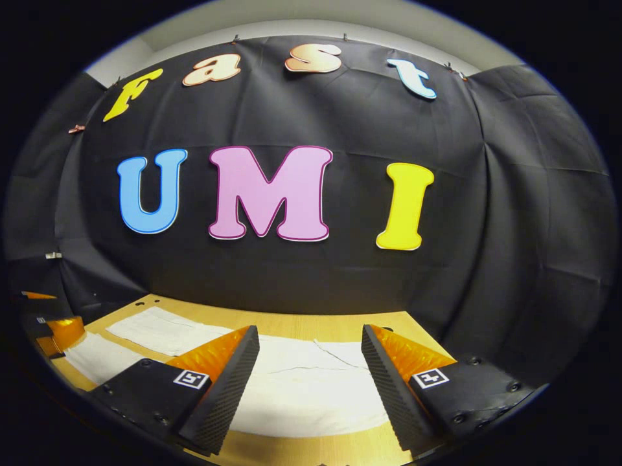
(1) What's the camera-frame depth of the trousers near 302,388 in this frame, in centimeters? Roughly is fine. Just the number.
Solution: 30
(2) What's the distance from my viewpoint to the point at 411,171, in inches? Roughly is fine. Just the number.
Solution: 22
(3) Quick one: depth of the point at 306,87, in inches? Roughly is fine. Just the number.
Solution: 20
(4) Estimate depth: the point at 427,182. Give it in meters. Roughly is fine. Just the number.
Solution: 0.58
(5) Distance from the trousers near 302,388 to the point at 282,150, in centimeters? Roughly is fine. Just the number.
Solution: 66
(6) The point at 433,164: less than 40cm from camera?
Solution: no
